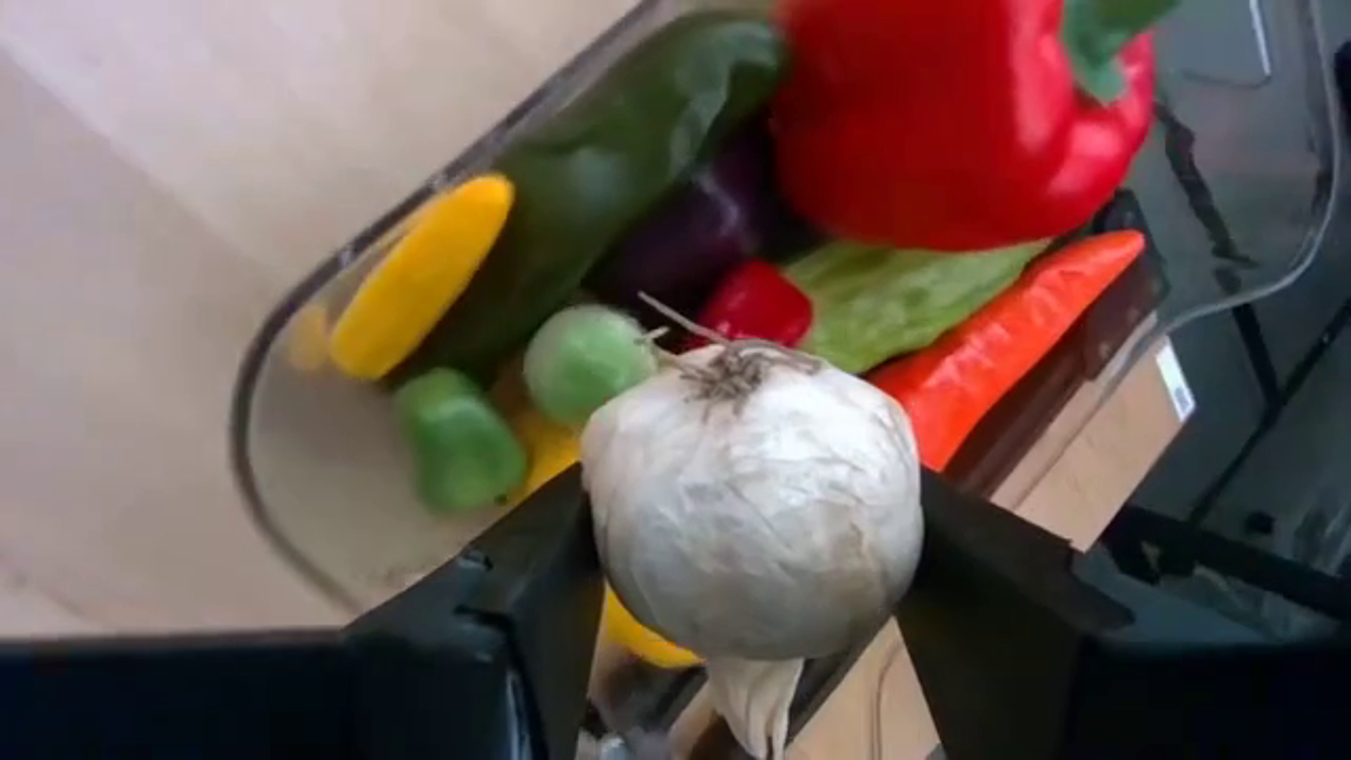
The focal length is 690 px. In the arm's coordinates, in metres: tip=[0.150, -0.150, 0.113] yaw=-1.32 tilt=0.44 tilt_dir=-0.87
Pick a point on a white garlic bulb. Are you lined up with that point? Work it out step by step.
White garlic bulb: at (750, 503)
Going straight down, the gripper lands at: (741, 501)
Gap right in the image ≈ -0.014 m
Gap up in the image ≈ 0.011 m
Image right, in the arm's axes = (cos(yaw), sin(yaw)) = (cos(-1.32), sin(-1.32)) = (0.248, -0.969)
Image up, in the arm's axes = (-sin(yaw), cos(yaw)) = (0.969, 0.248)
Move = gap right · image right + gap up · image up = -0.014 · (0.248, -0.969) + 0.011 · (0.969, 0.248) = (0.007, 0.016) m
Target = tip + move = (0.150, -0.150) + (0.007, 0.016) = (0.157, -0.134) m
Length of the move = √(0.007² + 0.016²) = 0.017 m
Lined up (within 0.02 m)? 0.017 < 0.02, so yes
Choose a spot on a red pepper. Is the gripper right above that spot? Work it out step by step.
Red pepper: at (961, 106)
Going straight down, the gripper lands at: (741, 501)
Gap right in the image ≈ 0.049 m
Gap up in the image ≈ 0.065 m
Image right, in the arm's axes = (cos(yaw), sin(yaw)) = (cos(-1.32), sin(-1.32)) = (0.248, -0.969)
Image up, in the arm's axes = (-sin(yaw), cos(yaw)) = (0.969, 0.248)
Move = gap right · image right + gap up · image up = 0.049 · (0.248, -0.969) + 0.065 · (0.969, 0.248) = (0.075, -0.031) m
Target = tip + move = (0.150, -0.150) + (0.075, -0.031) = (0.225, -0.181) m
Length of the move = √(0.075² + (-0.031)²) = 0.081 m
Lined up (within 0.02 m)? 0.081 ≥ 0.02, so no
